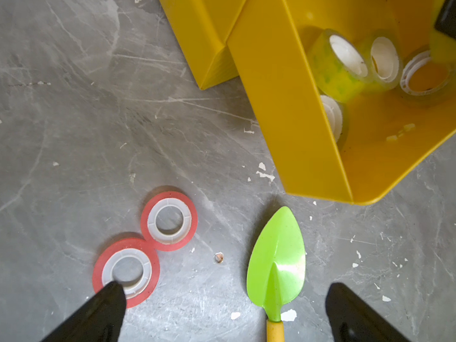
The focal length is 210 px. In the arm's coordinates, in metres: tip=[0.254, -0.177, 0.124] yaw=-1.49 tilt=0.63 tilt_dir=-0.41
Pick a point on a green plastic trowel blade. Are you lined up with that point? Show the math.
Green plastic trowel blade: pixel (277, 264)
Where the gripper would land, going straight down: (183, 240)
Error right in the image ≈ 0.106 m
Error up in the image ≈ -0.034 m
Image right, in the arm's axes = (cos(yaw), sin(yaw)) = (cos(-1.49), sin(-1.49)) = (0.081, -0.997)
Image up, in the arm's axes = (-sin(yaw), cos(yaw)) = (0.997, 0.081)
Move = error right · image right + error up · image up = 0.106 · (0.081, -0.997) + (-0.034) · (0.997, 0.081) = (-0.025, -0.108) m
Target = tip + move = (0.254, -0.177) + (-0.025, -0.108) = (0.229, -0.285) m
Distance to move = √((-0.025)² + (-0.108)²) = 0.111 m
Lined up (within 0.02 m)? 0.111 ≥ 0.02, so no
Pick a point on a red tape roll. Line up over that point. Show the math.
Red tape roll: pixel (164, 242)
Where the gripper would land, going straight down: (183, 240)
Error right in the image ≈ -0.017 m
Error up in the image ≈ -0.001 m
Image right, in the arm's axes = (cos(yaw), sin(yaw)) = (cos(-1.49), sin(-1.49)) = (0.081, -0.997)
Image up, in the arm's axes = (-sin(yaw), cos(yaw)) = (0.997, 0.081)
Move = error right · image right + error up · image up = -0.017 · (0.081, -0.997) + (-0.001) · (0.997, 0.081) = (-0.002, 0.017) m
Target = tip + move = (0.254, -0.177) + (-0.002, 0.017) = (0.252, -0.160) m
Distance to move = √((-0.002)² + 0.017²) = 0.017 m
Lined up already (within 0.02 m)? 0.017 < 0.02, so yes
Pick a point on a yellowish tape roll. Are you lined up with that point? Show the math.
Yellowish tape roll: pixel (379, 49)
Where the gripper would land, going straight down: (183, 240)
Error right in the image ≈ 0.152 m
Error up in the image ≈ 0.155 m
Image right, in the arm's axes = (cos(yaw), sin(yaw)) = (cos(-1.49), sin(-1.49)) = (0.081, -0.997)
Image up, in the arm's axes = (-sin(yaw), cos(yaw)) = (0.997, 0.081)
Move = error right · image right + error up · image up = 0.152 · (0.081, -0.997) + 0.155 · (0.997, 0.081) = (0.167, -0.139) m
Target = tip + move = (0.254, -0.177) + (0.167, -0.139) = (0.421, -0.316) m
Distance to move = √(0.167² + (-0.139)²) = 0.217 m
Lined up (within 0.02 m)? 0.217 ≥ 0.02, so no
